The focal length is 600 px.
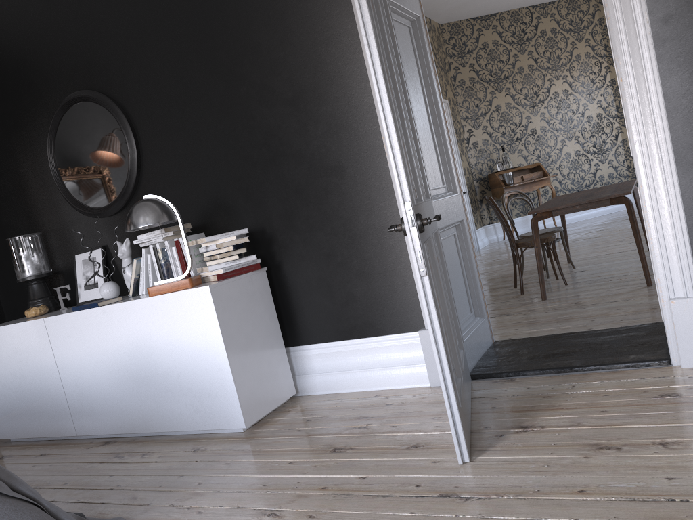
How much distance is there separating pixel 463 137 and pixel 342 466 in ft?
28.5

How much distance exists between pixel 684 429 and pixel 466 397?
93cm

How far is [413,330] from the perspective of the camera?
355 centimetres

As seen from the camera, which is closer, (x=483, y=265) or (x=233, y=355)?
(x=233, y=355)

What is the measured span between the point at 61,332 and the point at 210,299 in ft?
4.33

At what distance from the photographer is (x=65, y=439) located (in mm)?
4261

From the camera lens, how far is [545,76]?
35.0 ft

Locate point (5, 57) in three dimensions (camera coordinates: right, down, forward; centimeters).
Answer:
(-265, -167, 466)

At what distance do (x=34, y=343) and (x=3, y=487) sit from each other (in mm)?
1949

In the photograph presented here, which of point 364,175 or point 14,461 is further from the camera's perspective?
point 14,461

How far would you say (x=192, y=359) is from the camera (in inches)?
137

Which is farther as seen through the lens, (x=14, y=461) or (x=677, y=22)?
(x=14, y=461)

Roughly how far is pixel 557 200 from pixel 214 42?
358 centimetres

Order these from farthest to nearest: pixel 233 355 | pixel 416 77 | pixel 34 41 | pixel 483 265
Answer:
pixel 483 265, pixel 34 41, pixel 416 77, pixel 233 355

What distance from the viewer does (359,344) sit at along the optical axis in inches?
146

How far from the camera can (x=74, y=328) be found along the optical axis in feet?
12.8

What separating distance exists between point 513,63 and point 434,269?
29.5 feet

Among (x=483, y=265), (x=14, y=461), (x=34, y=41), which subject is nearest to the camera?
(x=14, y=461)

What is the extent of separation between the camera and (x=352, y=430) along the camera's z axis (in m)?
3.11

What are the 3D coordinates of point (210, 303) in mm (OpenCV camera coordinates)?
(-757, 177, 3349)

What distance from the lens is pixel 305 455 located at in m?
2.92

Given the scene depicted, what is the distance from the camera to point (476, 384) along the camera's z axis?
3365 millimetres

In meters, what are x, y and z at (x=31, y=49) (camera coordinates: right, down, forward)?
(-2.37, -1.68, 4.52)
